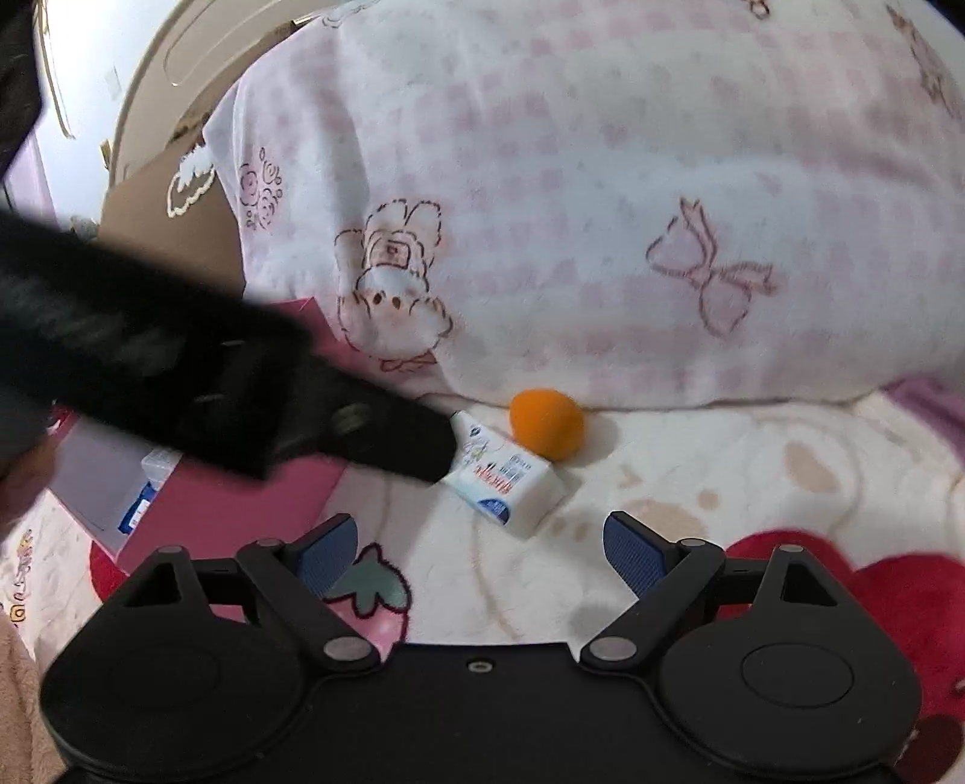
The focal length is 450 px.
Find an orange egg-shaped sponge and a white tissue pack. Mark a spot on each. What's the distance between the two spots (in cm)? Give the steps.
Orange egg-shaped sponge: pixel (546, 428), depth ≈ 24.5 cm
White tissue pack: pixel (503, 482), depth ≈ 23.6 cm
Difference across the image ≈ 3.7 cm
Depth difference = 24.5 - 23.6 = 0.9 cm
Total distance = √(difference across the image² + depth difference²) = √(3.7² + 0.9²) = 3.8 cm
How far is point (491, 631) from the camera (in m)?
0.200
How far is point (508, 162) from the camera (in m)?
0.249
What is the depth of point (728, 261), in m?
0.201
